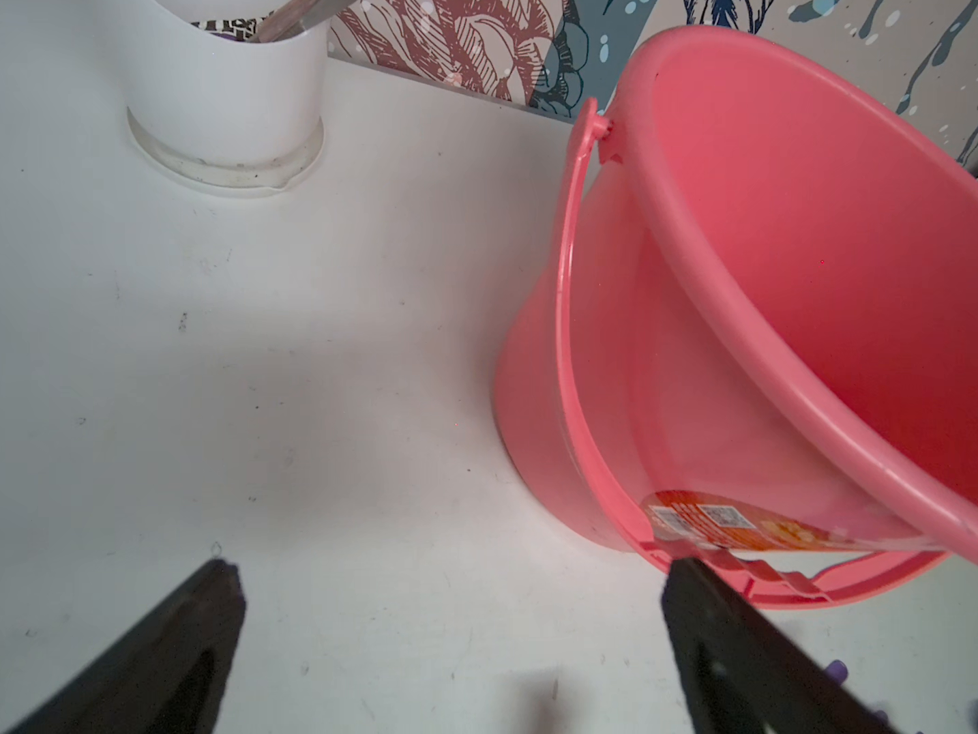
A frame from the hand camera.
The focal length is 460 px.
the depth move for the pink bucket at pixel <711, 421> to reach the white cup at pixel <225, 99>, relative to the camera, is farther
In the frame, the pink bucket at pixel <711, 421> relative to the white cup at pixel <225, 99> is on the right.
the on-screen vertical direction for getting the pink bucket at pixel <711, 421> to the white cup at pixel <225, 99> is up
